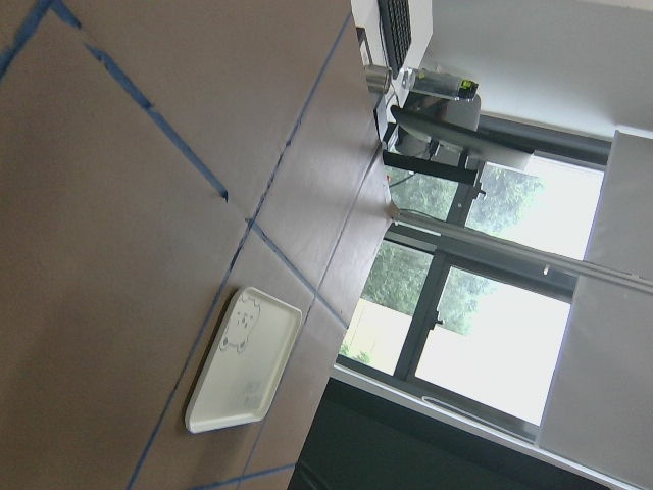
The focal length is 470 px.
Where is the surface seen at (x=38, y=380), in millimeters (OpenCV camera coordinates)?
(-256, 117, 419)

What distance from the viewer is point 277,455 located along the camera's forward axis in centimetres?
114.2

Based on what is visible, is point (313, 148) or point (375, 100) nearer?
point (313, 148)

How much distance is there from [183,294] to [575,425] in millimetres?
2256

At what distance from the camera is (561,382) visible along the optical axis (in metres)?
2.29

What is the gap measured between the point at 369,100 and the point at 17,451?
0.86 meters

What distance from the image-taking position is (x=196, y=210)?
0.56 metres

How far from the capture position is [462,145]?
1.14 meters

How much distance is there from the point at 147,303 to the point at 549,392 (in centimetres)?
227.2

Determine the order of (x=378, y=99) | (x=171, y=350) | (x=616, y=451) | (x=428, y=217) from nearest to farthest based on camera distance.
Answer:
(x=171, y=350) → (x=378, y=99) → (x=428, y=217) → (x=616, y=451)

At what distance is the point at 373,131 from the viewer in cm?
110.9

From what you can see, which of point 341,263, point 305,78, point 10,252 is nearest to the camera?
point 10,252

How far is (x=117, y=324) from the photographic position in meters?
0.49

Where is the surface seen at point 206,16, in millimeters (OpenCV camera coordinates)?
(-122, -235, 482)

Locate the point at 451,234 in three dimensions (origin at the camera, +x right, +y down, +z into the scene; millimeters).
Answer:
(372, -41, 1419)

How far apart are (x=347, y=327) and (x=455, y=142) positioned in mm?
622

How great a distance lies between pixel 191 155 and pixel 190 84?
76mm

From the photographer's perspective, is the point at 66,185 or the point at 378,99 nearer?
the point at 66,185

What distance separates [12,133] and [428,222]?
1212 mm

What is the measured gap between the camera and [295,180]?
79.1 cm

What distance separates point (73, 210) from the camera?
1.319ft

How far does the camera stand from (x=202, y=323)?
64.9 centimetres

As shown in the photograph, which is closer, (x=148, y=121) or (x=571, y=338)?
(x=148, y=121)
